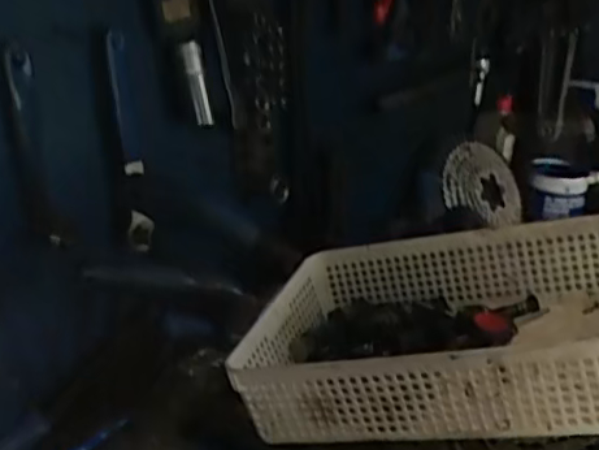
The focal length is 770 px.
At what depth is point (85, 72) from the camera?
0.61 metres

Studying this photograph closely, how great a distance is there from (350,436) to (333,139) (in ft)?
1.35

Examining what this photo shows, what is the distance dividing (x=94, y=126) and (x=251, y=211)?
0.699 ft

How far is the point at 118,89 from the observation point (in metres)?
0.66

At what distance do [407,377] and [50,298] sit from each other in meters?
0.29

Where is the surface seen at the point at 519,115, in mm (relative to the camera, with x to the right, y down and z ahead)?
(359, -179, 1257)

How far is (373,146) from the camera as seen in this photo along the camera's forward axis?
1033mm

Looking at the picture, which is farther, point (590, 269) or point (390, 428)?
point (590, 269)

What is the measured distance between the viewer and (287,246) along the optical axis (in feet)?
2.85

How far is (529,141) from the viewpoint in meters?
1.27

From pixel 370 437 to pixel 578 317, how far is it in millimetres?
246

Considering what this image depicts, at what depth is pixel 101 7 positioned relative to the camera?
57.9 centimetres

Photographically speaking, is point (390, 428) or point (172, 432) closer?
point (390, 428)

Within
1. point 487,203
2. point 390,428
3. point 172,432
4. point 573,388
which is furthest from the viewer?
point 487,203

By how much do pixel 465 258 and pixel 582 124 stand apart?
264mm

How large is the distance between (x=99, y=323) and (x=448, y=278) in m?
0.35

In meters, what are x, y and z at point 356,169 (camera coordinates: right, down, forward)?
(0.077, -0.075, 1.038)

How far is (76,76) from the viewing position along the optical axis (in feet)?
1.99

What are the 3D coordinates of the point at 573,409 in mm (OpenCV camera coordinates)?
(196, 132, 552)

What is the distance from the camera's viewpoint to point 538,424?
1.864ft

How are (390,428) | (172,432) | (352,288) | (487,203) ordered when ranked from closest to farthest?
(390,428) < (172,432) < (352,288) < (487,203)

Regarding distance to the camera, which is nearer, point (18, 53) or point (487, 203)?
point (18, 53)

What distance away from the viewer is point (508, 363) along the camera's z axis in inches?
21.71
